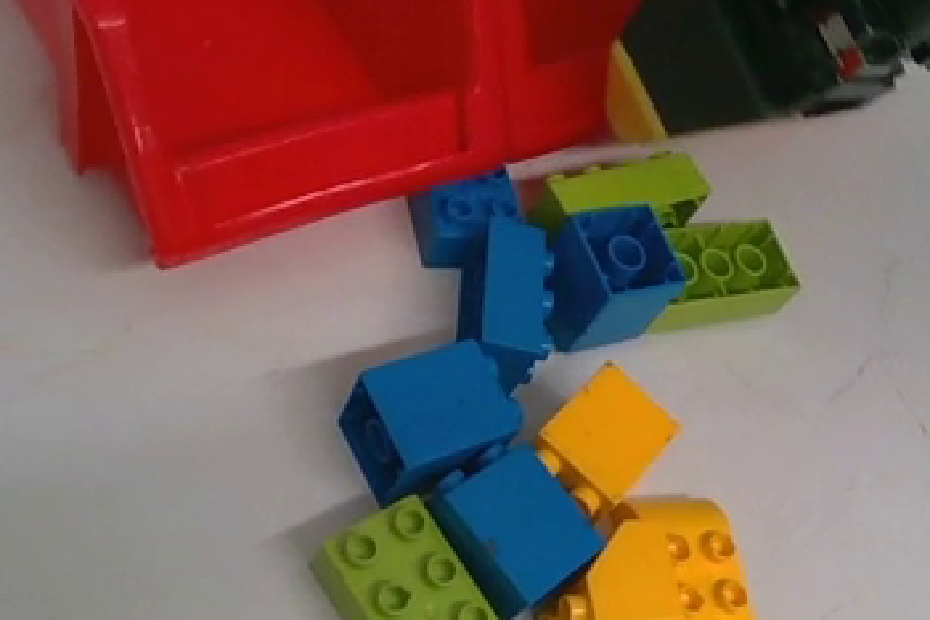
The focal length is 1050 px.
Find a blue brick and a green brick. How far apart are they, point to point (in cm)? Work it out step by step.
Blue brick: at (430, 412), depth ≈ 29.4 cm
Green brick: at (396, 578), depth ≈ 27.8 cm
Offset across the image ≈ 4.6 cm
Depth offset = 29.4 − 27.8 = 1.6 cm
Straight-line distance = √(offset across the image² + depth offset²) = √(4.6² + 1.6²) = 4.9 cm
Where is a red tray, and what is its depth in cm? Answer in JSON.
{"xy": [306, 14], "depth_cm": 37.0}
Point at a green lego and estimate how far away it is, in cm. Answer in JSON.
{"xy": [666, 181], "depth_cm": 37.0}
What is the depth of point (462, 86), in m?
0.331
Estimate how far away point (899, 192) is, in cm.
47.4
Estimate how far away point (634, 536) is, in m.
0.304
